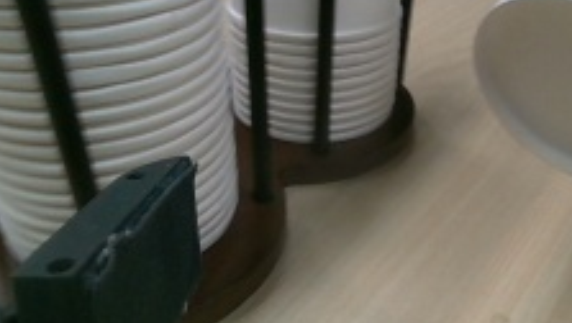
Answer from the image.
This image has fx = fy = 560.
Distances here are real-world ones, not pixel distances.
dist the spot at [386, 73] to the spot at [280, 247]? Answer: 0.089 metres.
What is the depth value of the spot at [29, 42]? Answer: 0.117 metres.
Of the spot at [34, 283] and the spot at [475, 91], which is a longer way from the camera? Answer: The spot at [475, 91].
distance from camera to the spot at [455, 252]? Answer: 0.198 metres.
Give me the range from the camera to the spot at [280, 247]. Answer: 0.196 metres.
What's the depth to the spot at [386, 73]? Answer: 0.234 metres.
